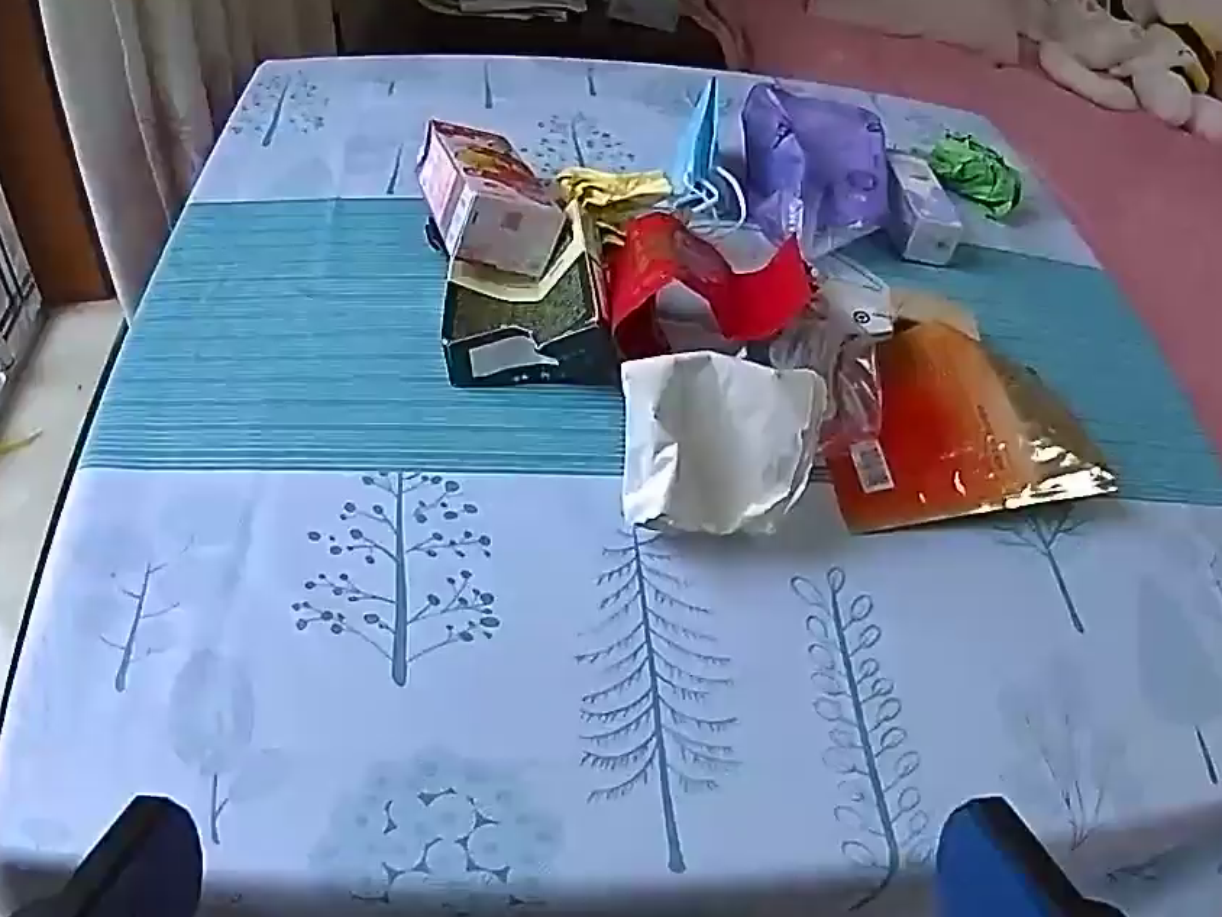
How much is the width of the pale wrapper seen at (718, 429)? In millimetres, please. 79 mm
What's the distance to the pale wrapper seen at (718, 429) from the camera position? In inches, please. 14 in
